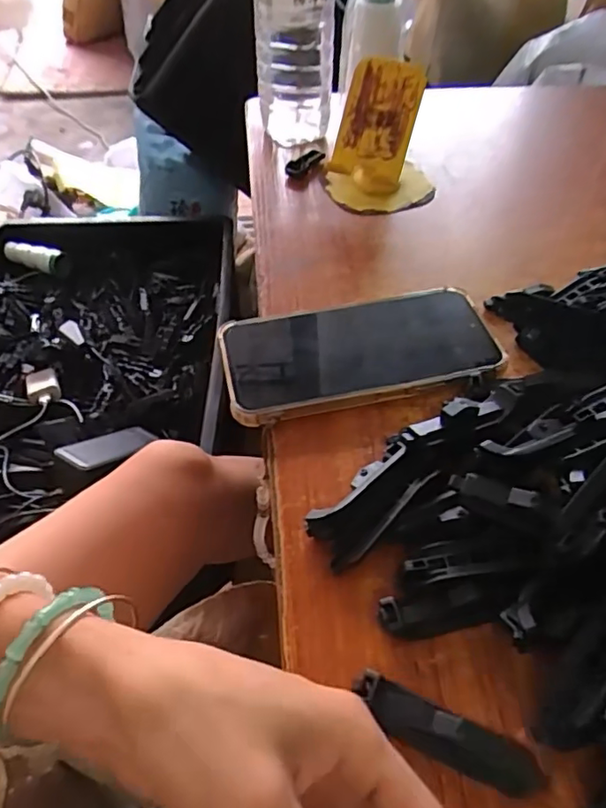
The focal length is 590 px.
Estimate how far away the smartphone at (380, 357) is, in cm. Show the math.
Edge pixels: (226, 384), (494, 337)
Physical span across the line of sight ≈ 17.0 cm
Span in the image = √((494 − 226)² + (384 − 337)²) = 272 px
Depth = focal length × physical span ÷ span in the image = 590 × 17.0 ÷ 272 = 36.9 cm
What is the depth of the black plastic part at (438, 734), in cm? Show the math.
Edge pixels: (352, 690), (545, 784)
Physical span across the line of sight ≈ 8.3 cm
Span in the image = √((545 − 352)² + (784 − 690)²) = 215 px
Depth = focal length × physical span ÷ span in the image = 590 × 8.3 ÷ 215 = 22.8 cm
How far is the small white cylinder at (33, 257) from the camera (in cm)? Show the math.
Edge pixels: (3, 246), (63, 257)
Physical span across the line of sight ≈ 10.0 cm
Span in the image = √((63 − 3)² + (257 − 246)²) = 61 px
Depth = focal length × physical span ÷ span in the image = 590 × 10.0 ÷ 61 = 96.7 cm
